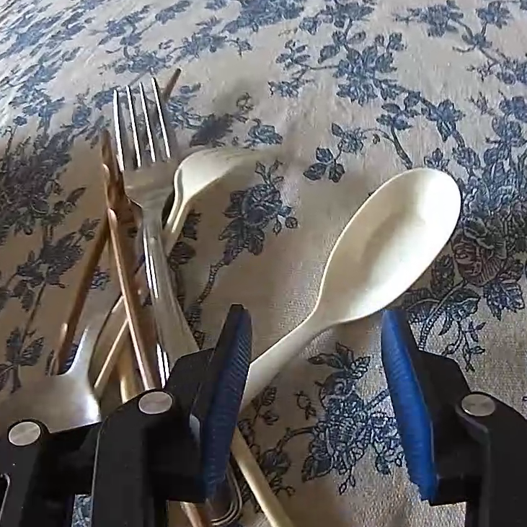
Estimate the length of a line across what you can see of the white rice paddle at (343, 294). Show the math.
True size ≈ 9.9 cm
Edge pixels: (257, 394), (448, 174)
Size in pixels = √((448 − 257)² + (394 − 174)²) = 291 px
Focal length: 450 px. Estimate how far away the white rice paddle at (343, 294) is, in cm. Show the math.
Depth = focal length × true size ÷ size in pixels = 450 × 9.9 ÷ 291 = 15.3 cm
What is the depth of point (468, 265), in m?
0.155
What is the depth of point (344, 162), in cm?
19.0
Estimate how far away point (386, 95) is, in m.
0.214
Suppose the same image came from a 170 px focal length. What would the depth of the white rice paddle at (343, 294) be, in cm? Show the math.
Depth = focal length × true size ÷ size in pixels = 170 × 9.9 ÷ 291 = 5.8 cm
